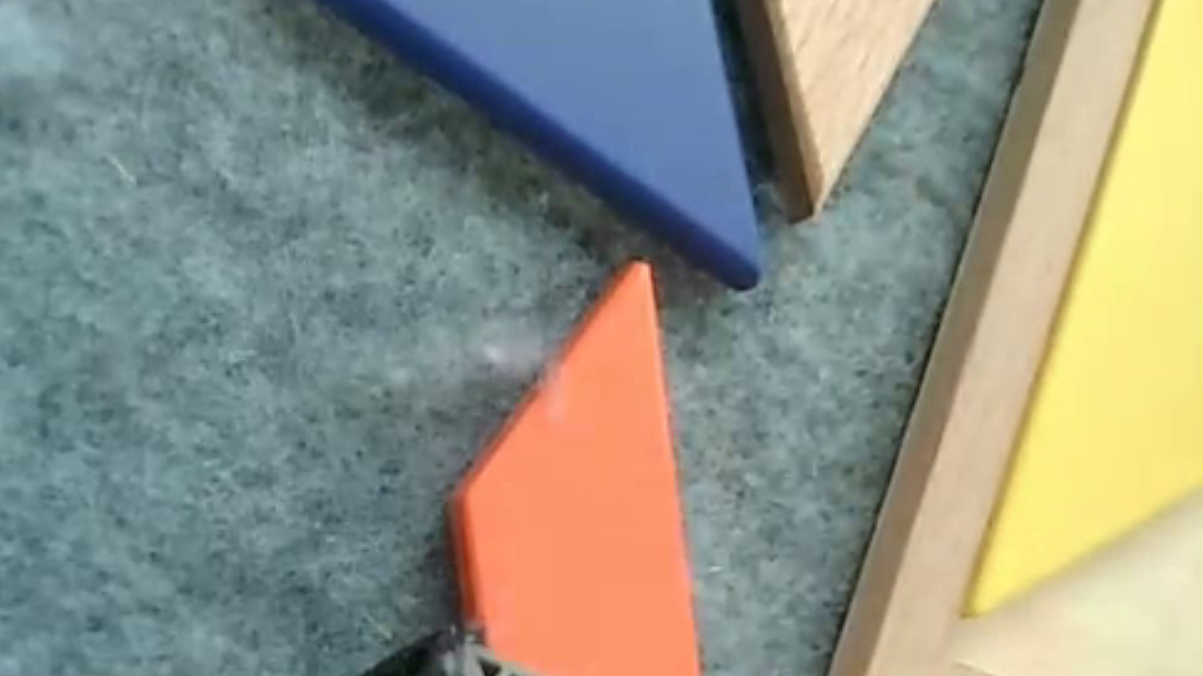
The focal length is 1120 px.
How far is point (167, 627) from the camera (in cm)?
12.0
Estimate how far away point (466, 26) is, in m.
0.117
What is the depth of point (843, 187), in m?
0.138
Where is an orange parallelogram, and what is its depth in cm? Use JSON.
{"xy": [577, 515], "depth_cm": 12.1}
